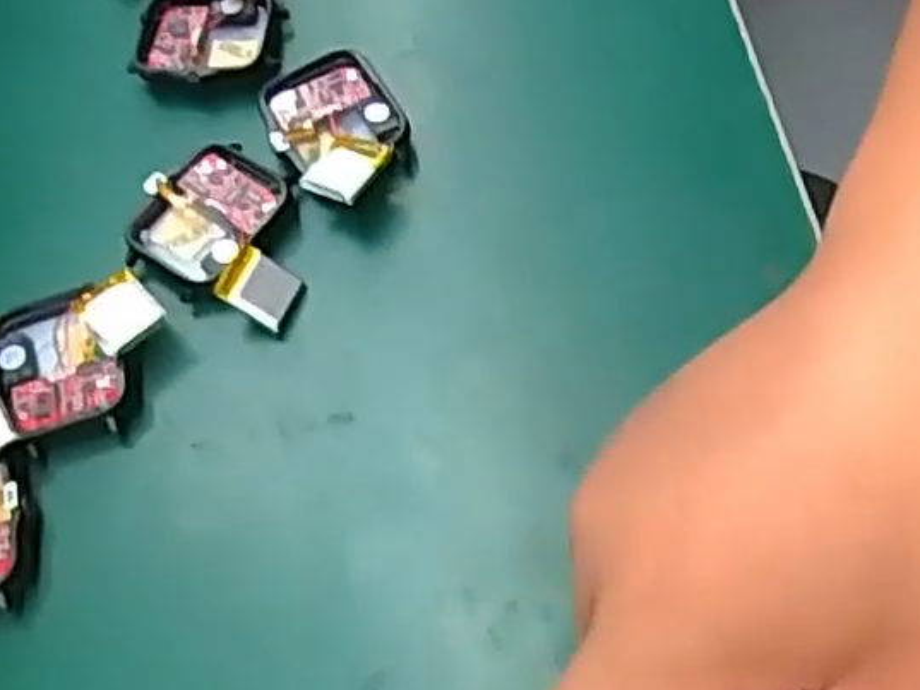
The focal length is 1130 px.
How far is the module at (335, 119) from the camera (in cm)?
34.4
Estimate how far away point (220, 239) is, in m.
0.326
